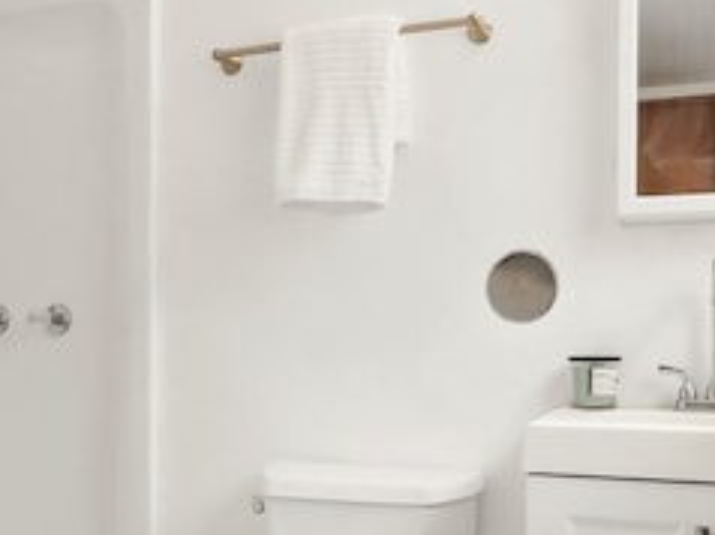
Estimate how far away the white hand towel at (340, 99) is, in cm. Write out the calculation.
Edge pixels: (349, 17), (349, 207)
Real span ~ 38.9 cm
Apparent span = 207 - 17 = 190 px
Focal length ~ 800 px
Depth = focal length * real span / apparent span = 800 * 38.9 / 190 = 163.8 cm
